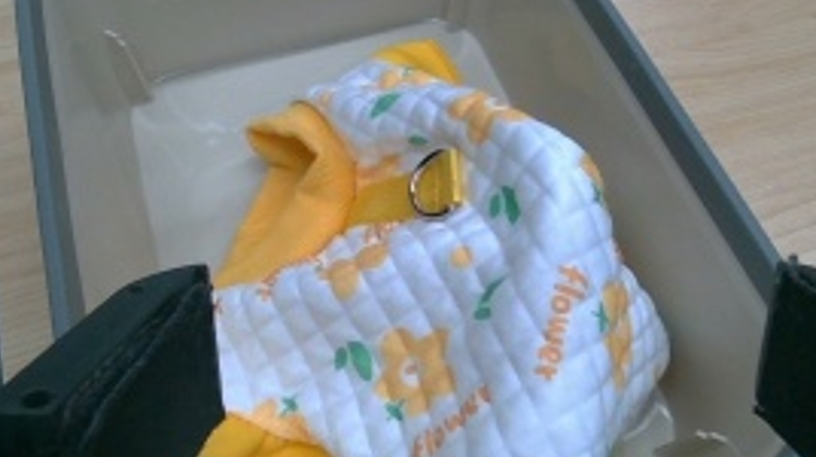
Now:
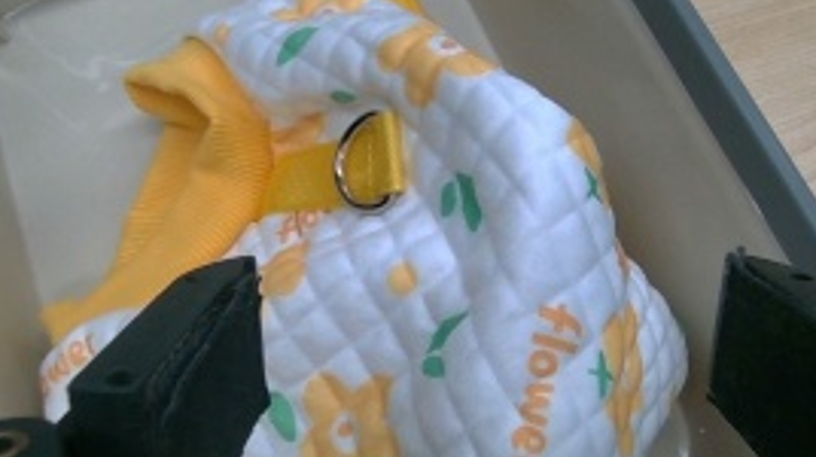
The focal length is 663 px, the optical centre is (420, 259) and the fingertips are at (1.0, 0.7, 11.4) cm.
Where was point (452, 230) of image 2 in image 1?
[497, 225]
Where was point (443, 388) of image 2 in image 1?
[489, 326]
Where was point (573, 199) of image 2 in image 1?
[584, 201]
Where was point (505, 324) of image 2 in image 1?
[536, 277]
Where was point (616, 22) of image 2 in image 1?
[616, 100]
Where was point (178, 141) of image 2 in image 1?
[280, 177]
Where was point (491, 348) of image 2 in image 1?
[525, 293]
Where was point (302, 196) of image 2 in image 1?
[382, 211]
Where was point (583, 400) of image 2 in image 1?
[588, 331]
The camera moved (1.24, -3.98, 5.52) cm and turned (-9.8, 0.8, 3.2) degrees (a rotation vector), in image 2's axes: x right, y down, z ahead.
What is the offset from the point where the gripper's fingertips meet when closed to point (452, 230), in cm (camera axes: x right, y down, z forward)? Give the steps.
Match in image 1: (497, 225)
Lens distortion: small
With the camera's turn undone = (497, 225) rotated by (9.8, -0.8, -3.2) degrees = (484, 105)
Parallax in y = 105 - 230 = -125 px
Pixels from centre = 105 - 259 = -154 px
Depth = (focal length × move down - pixels from centre × move ahead) / parallax = (663 × (-3.98) - (-154) × 5.52) / (-125) = (-2638.74 - (-850.08)) / (-125) = -1788.66 / (-125) = 14.3 cm
Right of the camera = (x - centre x) × depth / focal length = (452 - 420) × 14.3 / 663 = 0.7 cm
Down from the camera = (y - centre y) × depth / focal length = (230 - 259) × 14.3 / 663 = -0.6 cm
From the fingertips = (right, down, depth) - fingertips = (0.7, -0.6, 14.3) - (1.0, 0.7, 11.4) = (-0.3, -1.3, 2.9) cm
If I closed now, would that point be between the fingertips? no
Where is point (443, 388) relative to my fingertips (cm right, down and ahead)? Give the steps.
Match in image 1: (489, 326)
Lens distortion: small
With the camera's turn undone = (489, 326) rotated by (9.8, -0.8, -3.2) degrees = (480, 209)
Parallax in y = 209 - 388 = -179 px
Pixels from centre = 209 - 259 = -50 px
Depth = (focal length × move down - pixels from centre × move ahead) / parallax = (663 × (-3.98) - (-50) × 5.52) / (-179) = (-2638.74 - (-276)) / (-179) = -2362.74 / (-179) = 13.2 cm
Right of the camera = (x - centre x) × depth / focal length = (443 - 420) × 13.2 / 663 = 0.5 cm
Down from the camera = (y - centre y) × depth / focal length = (388 - 259) × 13.2 / 663 = 2.6 cm
From the fingertips = (right, down, depth) - fingertips = (0.5, 2.6, 13.2) - (1.0, 0.7, 11.4) = (-0.5, 1.9, 1.8) cm
If I closed now, would that point be between the fingertips? no
